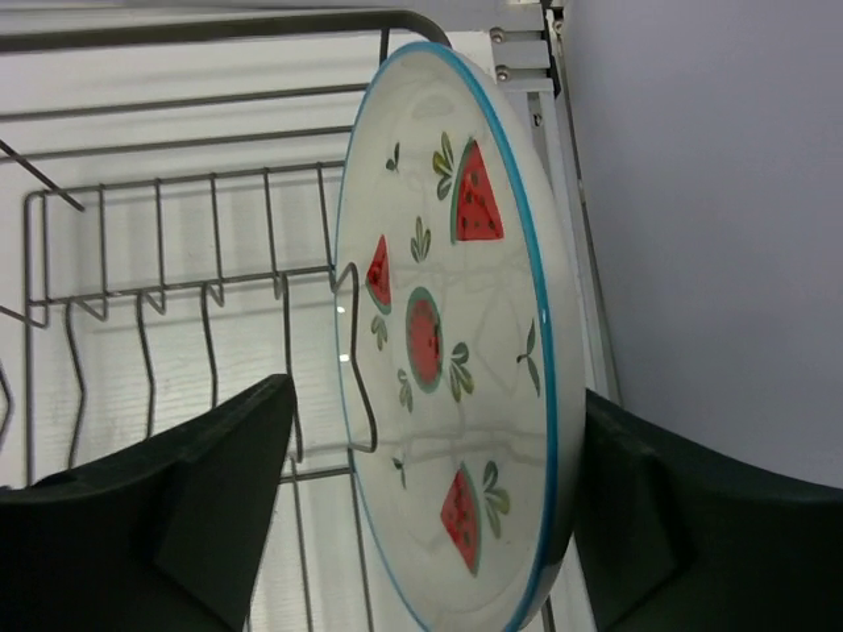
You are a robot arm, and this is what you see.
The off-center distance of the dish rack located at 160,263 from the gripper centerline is 149 mm left.
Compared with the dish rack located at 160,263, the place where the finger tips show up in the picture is lower.
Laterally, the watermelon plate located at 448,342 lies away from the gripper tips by 10 mm right.
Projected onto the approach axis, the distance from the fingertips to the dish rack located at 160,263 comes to 134 mm.
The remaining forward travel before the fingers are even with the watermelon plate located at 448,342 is 25 mm.
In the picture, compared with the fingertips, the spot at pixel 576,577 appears lower.
